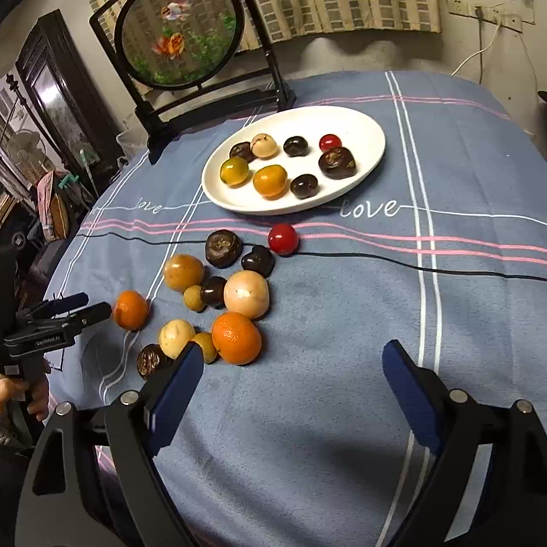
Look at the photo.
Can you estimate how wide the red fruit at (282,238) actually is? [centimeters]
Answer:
3.0 centimeters
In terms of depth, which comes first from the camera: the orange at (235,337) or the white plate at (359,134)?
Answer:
the orange
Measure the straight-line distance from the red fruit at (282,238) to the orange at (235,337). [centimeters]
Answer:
10.7 centimeters
